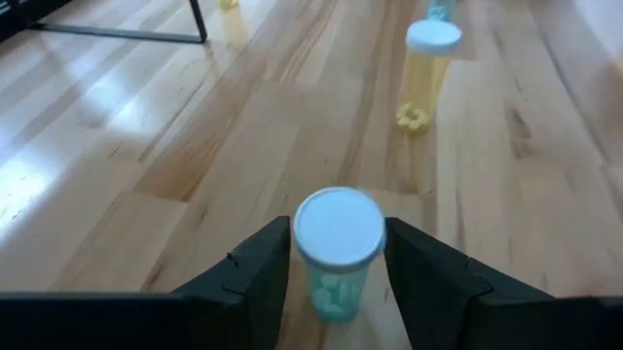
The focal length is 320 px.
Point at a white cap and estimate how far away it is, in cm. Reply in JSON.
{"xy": [338, 218], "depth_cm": 8.4}
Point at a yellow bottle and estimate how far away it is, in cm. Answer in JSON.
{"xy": [433, 35], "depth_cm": 15.9}
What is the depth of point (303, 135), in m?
0.207
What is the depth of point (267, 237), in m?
0.085
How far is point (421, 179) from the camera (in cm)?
18.0
